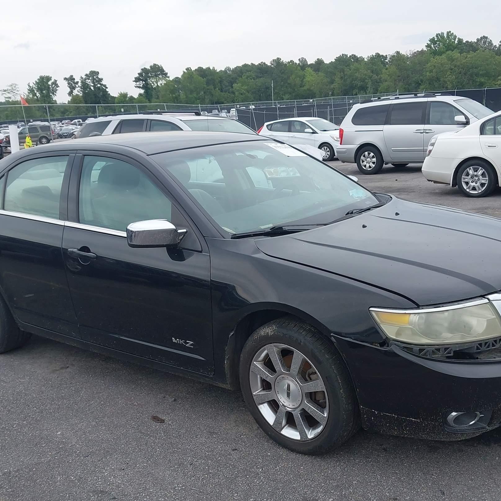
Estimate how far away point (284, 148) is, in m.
4.695
